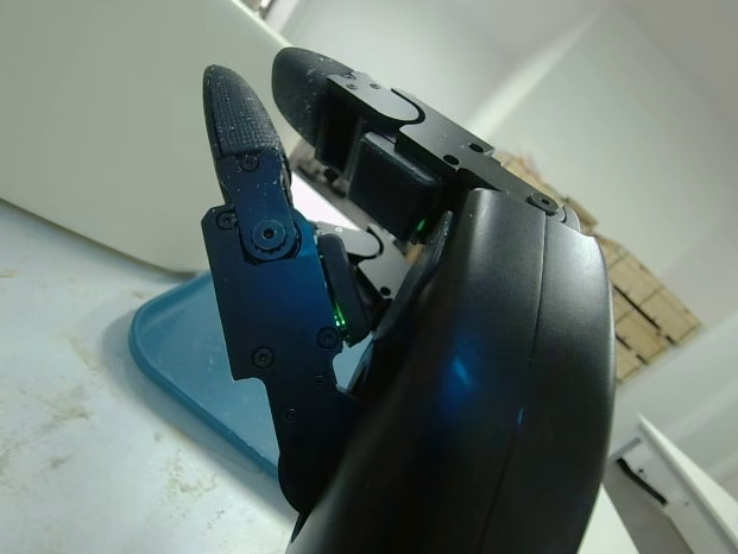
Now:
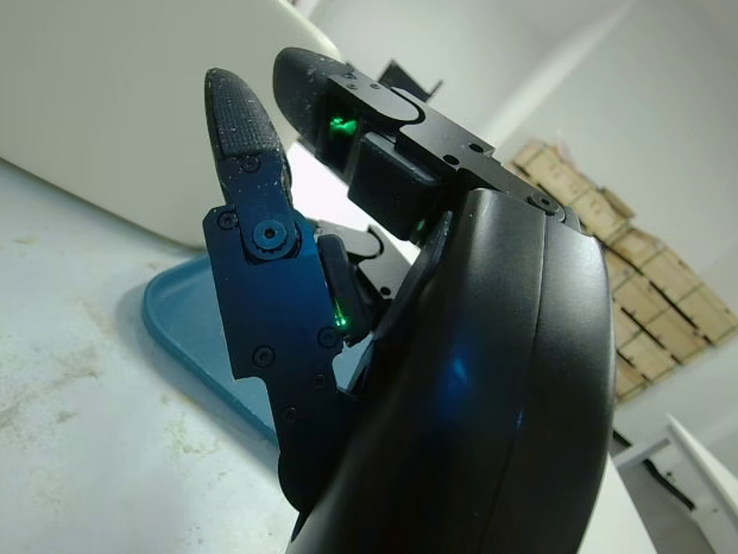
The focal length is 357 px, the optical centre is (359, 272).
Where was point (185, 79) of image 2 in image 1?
[174, 107]
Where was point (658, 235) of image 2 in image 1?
[620, 242]
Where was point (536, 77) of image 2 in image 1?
[502, 92]
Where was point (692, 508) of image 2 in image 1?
[664, 503]
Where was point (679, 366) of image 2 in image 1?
[644, 366]
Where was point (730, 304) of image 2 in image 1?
[689, 305]
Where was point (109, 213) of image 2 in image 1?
[91, 240]
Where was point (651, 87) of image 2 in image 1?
[609, 102]
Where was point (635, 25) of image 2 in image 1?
[593, 43]
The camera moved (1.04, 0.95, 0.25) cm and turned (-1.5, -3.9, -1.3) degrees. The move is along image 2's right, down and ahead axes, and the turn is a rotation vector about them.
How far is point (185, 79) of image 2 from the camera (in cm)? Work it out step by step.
Same point in image 1: (174, 107)
Lens distortion: small
With the camera's turn undone = (174, 107) rotated by (1.5, 3.9, 1.3) degrees = (206, 97)
Parallax in x = 206 - 185 = 21 px
Pixels from centre = 206 - 359 = -153 px
Depth = (focal length × move right - pixels from centre × move ahead) / parallax = (357 × 1.04 - (-153) × 0.25) / 21 = (371.28 - (-38.25)) / 21 = 409.53 / 21 = 19.5 cm
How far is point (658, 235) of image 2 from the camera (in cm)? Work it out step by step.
Same point in image 1: (620, 242)
Lens distortion: small
With the camera's turn undone = (620, 242) rotated by (1.5, 3.9, 1.3) degrees = (661, 237)
Parallax in x = 661 - 658 = 3 px, too small to triangulate
Depth ≈ 275.9 cm
